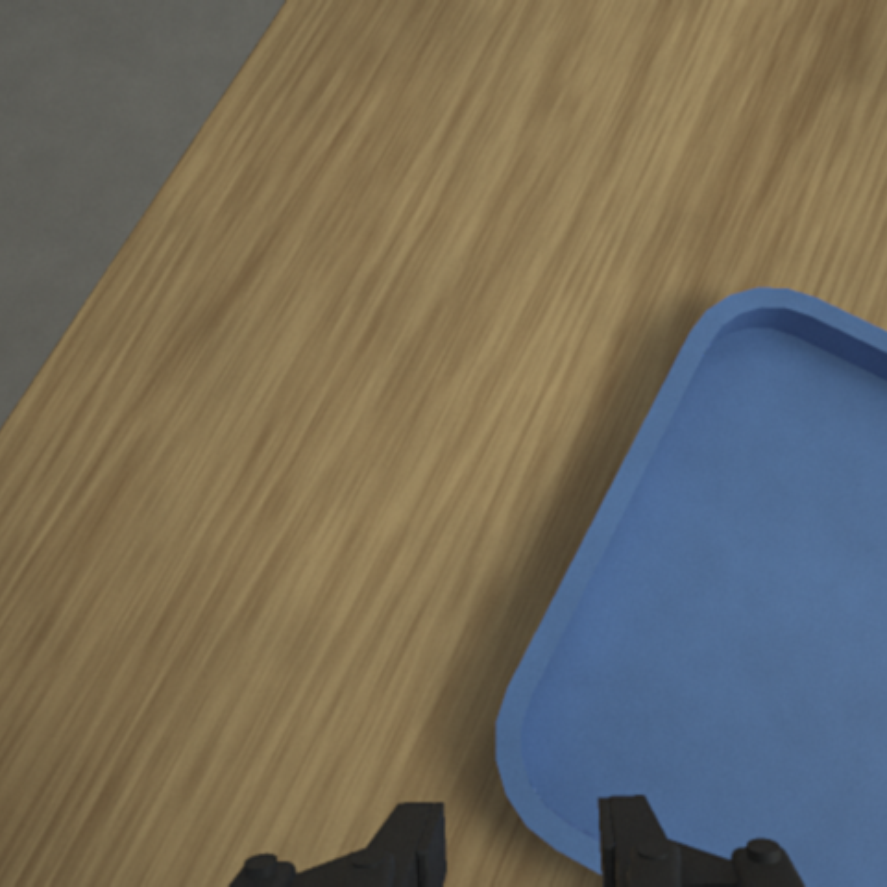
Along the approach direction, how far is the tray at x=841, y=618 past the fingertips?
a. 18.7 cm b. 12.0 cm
b
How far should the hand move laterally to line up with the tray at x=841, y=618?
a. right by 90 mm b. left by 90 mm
a
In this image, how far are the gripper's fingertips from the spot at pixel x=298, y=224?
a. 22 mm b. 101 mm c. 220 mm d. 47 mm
c
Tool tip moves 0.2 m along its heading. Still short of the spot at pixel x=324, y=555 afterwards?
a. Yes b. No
b
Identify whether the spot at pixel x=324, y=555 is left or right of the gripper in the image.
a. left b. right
a
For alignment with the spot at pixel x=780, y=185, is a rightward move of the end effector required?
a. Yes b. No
a
